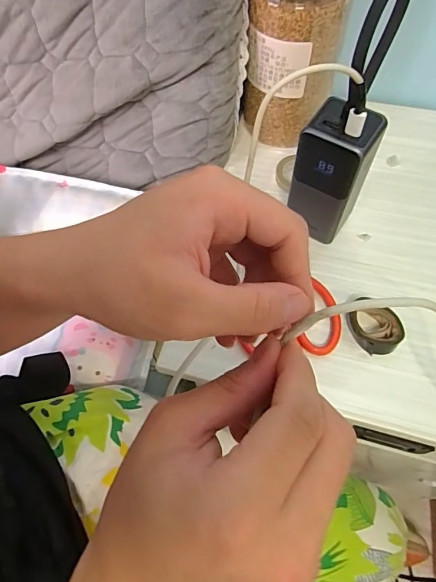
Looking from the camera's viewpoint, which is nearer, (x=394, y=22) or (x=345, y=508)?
(x=394, y=22)

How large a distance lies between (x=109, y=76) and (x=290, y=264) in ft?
1.039

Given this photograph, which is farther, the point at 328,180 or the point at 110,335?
the point at 110,335

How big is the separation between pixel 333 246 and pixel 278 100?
0.534 ft

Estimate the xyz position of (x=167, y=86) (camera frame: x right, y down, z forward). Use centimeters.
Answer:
(-5.0, -20.5, 40.1)

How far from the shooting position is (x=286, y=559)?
0.452ft

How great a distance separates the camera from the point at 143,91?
411 millimetres

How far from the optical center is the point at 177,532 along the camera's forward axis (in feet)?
0.457

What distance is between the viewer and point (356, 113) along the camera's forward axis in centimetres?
29.3

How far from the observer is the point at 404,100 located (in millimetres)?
504

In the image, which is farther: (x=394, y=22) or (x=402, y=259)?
(x=402, y=259)

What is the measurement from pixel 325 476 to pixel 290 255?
8.7 cm

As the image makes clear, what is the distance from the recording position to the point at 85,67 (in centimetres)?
40.3

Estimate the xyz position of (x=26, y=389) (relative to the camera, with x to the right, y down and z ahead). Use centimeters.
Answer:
(-18.7, 9.5, 40.4)

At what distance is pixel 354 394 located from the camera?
356mm

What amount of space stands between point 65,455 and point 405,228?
1.294ft

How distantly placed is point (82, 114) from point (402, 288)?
0.369 m

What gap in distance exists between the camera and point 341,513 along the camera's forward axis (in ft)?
1.384

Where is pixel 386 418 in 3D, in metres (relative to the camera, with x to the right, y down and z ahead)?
(0.136, 0.103, 0.347)

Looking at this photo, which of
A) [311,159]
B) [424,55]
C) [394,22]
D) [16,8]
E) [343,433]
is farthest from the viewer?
[424,55]

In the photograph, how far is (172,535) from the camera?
0.463ft

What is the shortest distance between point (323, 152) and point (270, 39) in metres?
0.133

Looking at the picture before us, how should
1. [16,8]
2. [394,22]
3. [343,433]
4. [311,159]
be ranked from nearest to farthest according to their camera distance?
[343,433] → [394,22] → [311,159] → [16,8]
